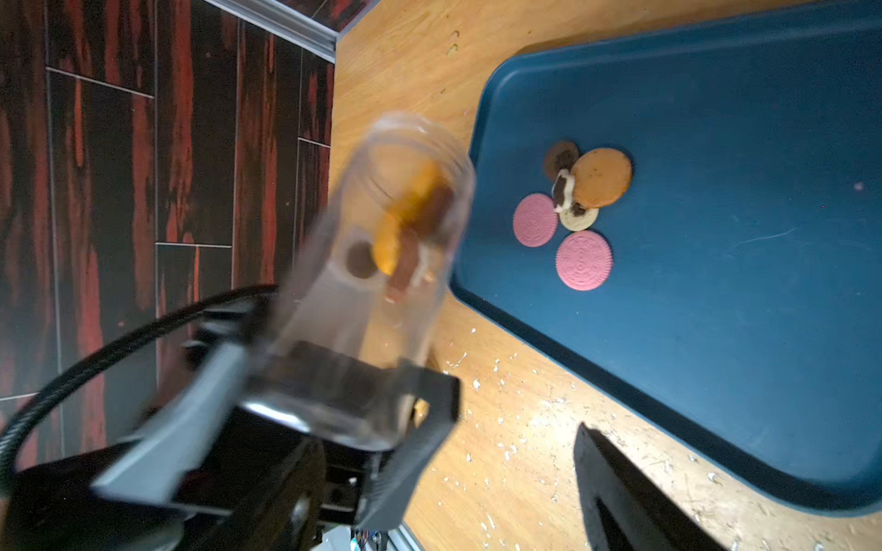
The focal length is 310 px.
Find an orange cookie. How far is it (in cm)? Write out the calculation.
Pixel: (602, 169)
Edges: (600, 148), (604, 206)
Span in pixels = √((604 - 600)² + (206 - 148)²) = 58 px
Actual span ≈ 4.0 cm
Distance from the camera = focal length · actual span / span in pixels = 310 · 4.0 / 58 = 21.4 cm
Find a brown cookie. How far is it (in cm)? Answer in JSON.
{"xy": [562, 155], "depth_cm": 24.8}
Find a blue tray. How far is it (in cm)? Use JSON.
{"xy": [727, 331], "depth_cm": 17.6}
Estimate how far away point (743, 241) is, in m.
0.171
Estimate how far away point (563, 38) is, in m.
0.252
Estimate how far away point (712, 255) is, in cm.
18.1
